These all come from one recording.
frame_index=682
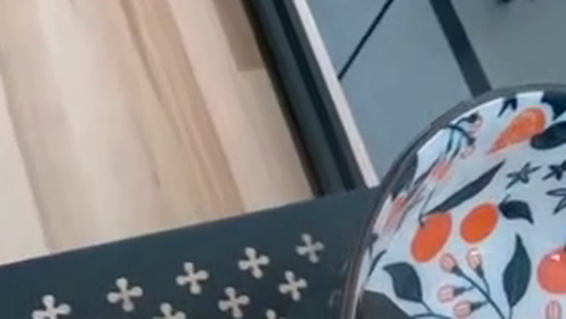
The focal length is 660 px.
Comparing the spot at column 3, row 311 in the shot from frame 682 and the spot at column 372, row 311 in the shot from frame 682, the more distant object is the spot at column 3, row 311 in the shot from frame 682.
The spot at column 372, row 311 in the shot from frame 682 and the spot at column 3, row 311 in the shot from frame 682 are 83 millimetres apart.
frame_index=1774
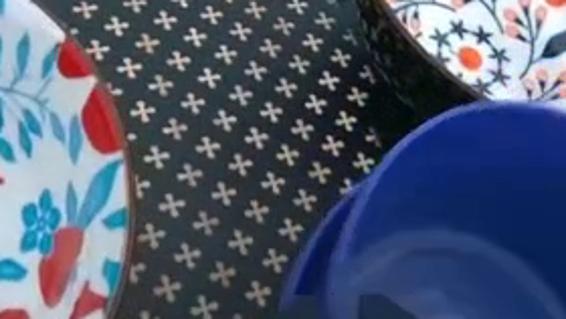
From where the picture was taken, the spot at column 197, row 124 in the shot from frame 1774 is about 206 millimetres away.
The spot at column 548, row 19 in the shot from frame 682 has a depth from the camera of 1925 millimetres.
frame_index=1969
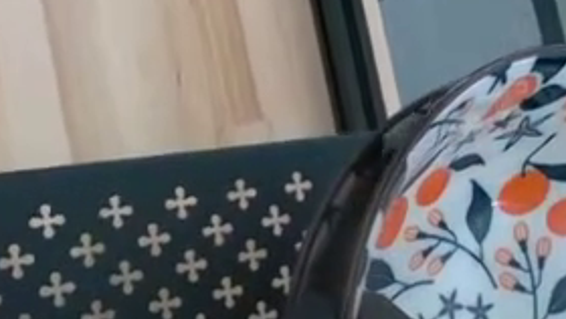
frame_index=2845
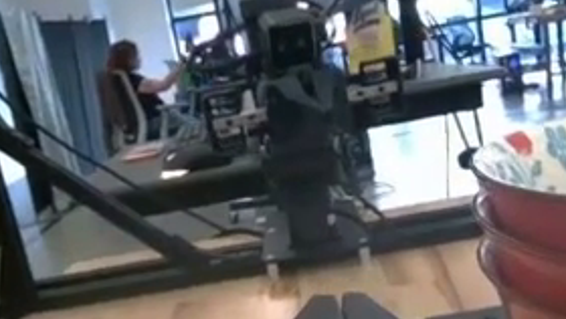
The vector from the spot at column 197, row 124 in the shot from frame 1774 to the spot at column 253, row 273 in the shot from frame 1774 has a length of 51 millimetres.
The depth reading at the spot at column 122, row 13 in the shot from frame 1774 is 218 millimetres.
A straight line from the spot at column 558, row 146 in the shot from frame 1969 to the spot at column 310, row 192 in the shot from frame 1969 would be 64 millimetres long.
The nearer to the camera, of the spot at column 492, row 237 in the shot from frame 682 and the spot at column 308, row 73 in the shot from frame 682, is the spot at column 492, row 237 in the shot from frame 682.
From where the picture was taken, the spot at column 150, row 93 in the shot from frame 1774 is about 207 millimetres away.
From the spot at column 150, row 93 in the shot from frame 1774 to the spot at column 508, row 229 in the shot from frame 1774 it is 114 millimetres.
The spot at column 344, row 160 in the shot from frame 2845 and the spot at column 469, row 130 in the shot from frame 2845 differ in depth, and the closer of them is the spot at column 344, row 160 in the shot from frame 2845.
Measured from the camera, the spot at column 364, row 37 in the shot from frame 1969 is 341 millimetres away.
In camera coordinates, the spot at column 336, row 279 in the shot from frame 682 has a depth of 168 millimetres.
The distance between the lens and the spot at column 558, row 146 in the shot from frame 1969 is 152 millimetres.
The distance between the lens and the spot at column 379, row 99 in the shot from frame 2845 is 1147 millimetres.
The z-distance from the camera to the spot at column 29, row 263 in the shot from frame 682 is 141 millimetres.
